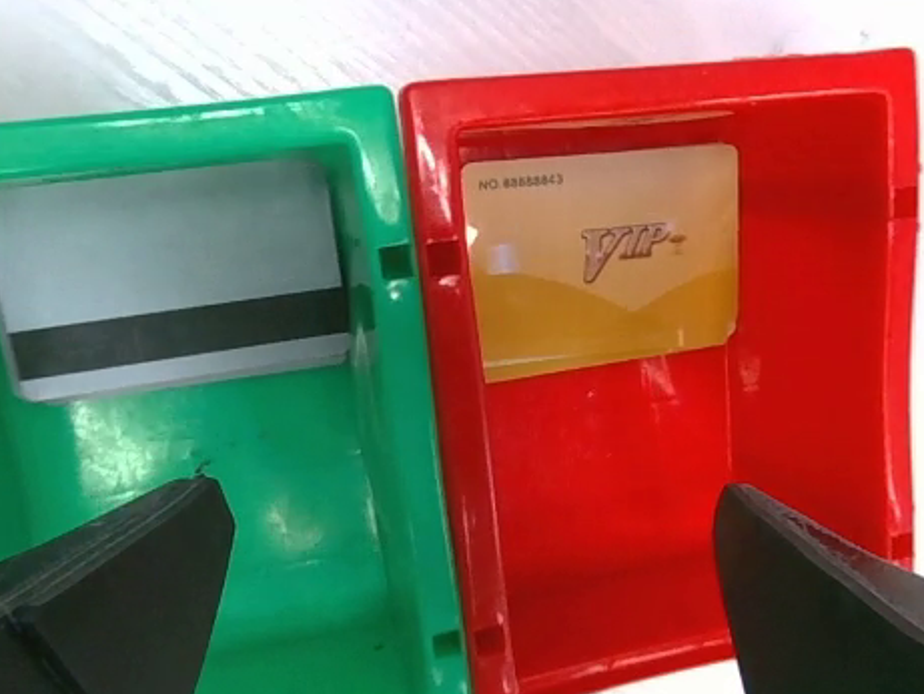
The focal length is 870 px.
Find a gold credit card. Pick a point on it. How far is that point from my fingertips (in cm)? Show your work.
Where the fingertips would meet: pixel (467, 498), depth: about 14.9 cm
Gold credit card: pixel (598, 229), depth: about 25.5 cm
Ahead = object depth - fingertip depth = 25.5 - 14.9 = 10.6 cm
Right of the fingertips: about 3.5 cm
Down from the fingertips: about -6.7 cm
Total distance = sqrt(ahead^2 + right^2 + down^2) = sqrt(10.6^2 + 3.5^2 + (-6.7)^2) = 13.0 cm
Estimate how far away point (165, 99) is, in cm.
23.3
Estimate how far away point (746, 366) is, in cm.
27.6
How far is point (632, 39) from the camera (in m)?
0.258
